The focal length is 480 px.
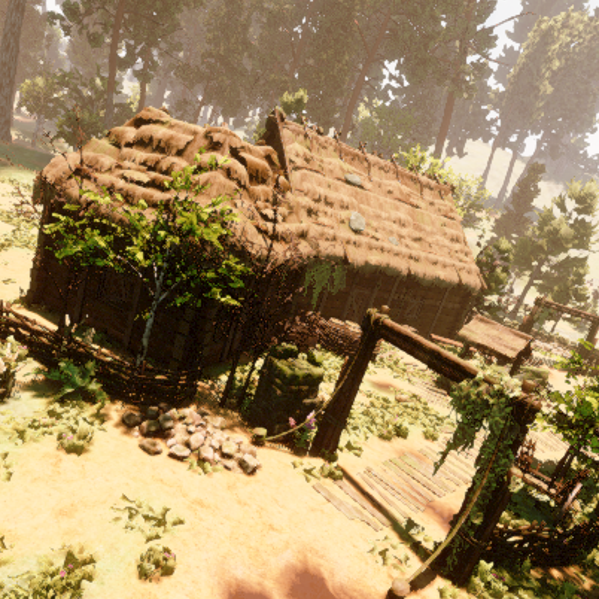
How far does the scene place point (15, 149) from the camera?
39379mm

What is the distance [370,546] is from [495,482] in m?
2.49

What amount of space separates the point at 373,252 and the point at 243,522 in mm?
14690

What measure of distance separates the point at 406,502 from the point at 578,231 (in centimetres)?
4280

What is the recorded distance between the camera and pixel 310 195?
64.0 ft

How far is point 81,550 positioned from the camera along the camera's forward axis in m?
6.26

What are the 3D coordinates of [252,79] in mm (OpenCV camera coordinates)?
(-5751, -25879, 58018)

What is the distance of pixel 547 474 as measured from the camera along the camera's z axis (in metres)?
13.8

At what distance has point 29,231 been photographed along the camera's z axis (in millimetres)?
22559

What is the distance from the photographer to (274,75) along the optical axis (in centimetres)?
5434

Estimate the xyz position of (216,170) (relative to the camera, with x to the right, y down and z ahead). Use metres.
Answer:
(-2.24, -3.40, 12.81)

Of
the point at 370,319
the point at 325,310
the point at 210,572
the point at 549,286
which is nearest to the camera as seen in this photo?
the point at 210,572

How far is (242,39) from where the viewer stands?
55366mm

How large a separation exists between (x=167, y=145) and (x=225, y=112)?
46599mm

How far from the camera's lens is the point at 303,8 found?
59.2 m

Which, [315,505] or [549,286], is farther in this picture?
[549,286]

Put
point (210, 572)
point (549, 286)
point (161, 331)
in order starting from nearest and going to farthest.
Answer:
point (210, 572) < point (161, 331) < point (549, 286)

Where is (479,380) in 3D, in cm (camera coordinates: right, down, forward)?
(304, 141, 830)

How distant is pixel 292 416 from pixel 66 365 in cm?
531

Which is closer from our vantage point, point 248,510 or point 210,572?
point 210,572

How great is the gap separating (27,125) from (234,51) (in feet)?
123

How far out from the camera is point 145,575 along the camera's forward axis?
20.4 ft
